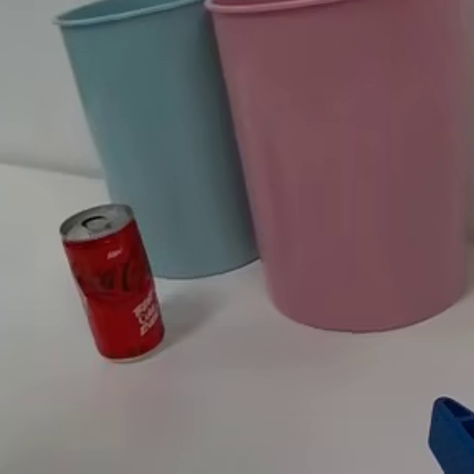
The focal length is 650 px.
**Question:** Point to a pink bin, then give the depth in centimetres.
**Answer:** [360, 154], 38.0 cm

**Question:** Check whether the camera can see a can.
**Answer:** Yes.

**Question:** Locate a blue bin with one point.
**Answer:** [159, 137]

